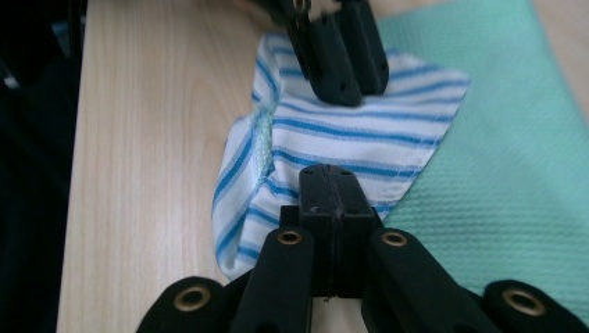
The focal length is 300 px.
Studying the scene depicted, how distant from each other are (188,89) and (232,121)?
0.123 ft

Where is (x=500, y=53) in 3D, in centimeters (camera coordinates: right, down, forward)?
(11.9, -6.5, 17.3)

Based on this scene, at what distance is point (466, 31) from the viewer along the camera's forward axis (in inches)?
7.22

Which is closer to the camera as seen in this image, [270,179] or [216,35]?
[270,179]

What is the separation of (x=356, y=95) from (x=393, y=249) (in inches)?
3.89

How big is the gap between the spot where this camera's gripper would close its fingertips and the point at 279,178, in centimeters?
1.5

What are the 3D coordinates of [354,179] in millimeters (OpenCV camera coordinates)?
(18, 4, 89)

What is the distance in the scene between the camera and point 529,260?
11.6 cm

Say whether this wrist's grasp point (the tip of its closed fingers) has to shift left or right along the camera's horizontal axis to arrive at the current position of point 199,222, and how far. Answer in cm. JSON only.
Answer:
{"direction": "left", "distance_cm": 5.0}

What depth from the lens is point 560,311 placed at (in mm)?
50

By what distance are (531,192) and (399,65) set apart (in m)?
0.091

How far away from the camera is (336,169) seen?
0.096m

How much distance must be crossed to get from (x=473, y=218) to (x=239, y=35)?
16.7 cm

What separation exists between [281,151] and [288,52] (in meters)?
0.077

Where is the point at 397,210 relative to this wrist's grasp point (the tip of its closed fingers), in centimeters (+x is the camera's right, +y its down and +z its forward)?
(2.8, 0.9, -0.5)

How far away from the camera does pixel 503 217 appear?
12.5cm

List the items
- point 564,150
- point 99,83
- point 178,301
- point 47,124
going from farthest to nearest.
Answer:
point 47,124
point 99,83
point 564,150
point 178,301

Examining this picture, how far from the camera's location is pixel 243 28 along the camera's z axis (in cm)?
19.8

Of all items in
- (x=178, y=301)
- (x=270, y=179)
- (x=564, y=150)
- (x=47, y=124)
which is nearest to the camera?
(x=178, y=301)

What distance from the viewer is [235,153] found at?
0.472ft

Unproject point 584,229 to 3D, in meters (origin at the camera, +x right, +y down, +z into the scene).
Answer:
(0.117, 0.026, 0.121)

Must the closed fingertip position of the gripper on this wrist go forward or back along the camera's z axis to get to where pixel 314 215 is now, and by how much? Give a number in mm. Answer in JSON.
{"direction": "back", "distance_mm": 40}

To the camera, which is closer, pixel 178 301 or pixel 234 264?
pixel 178 301

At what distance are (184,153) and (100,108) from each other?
6.2 cm

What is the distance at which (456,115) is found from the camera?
152 millimetres

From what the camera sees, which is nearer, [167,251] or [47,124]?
[167,251]

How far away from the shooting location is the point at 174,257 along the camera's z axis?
12.4 centimetres
